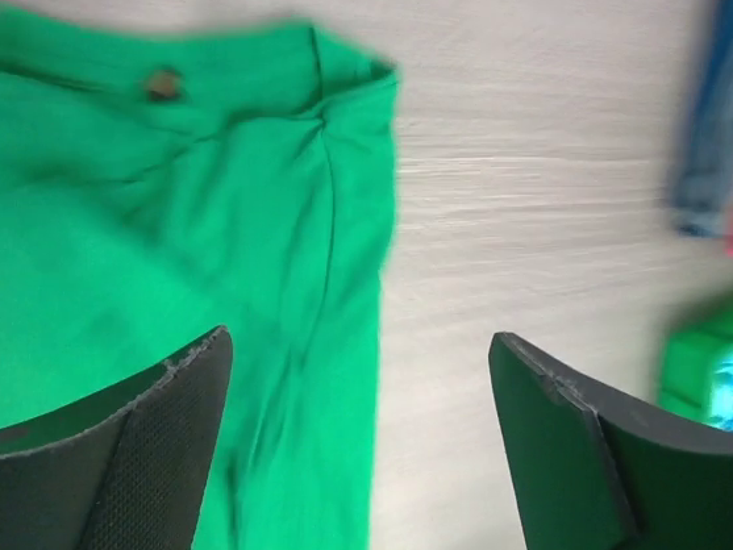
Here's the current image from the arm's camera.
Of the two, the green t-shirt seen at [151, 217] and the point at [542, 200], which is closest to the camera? In this photo, of the green t-shirt seen at [151, 217] and the point at [542, 200], the one closer to the camera is the green t-shirt seen at [151, 217].
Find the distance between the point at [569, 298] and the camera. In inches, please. Relative to the camera, the point at [569, 298] sits at a depth of 16.2 inches.
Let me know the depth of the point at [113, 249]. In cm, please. The depth of the point at [113, 249] is 24.9 centimeters.
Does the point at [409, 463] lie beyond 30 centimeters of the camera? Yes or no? yes
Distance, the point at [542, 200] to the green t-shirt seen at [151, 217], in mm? The vector from the point at [542, 200] to the green t-shirt seen at [151, 217] has a length of 262 millimeters.
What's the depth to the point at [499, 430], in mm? Seen from the camera, the point at [499, 430] lies at a depth of 415 millimeters.
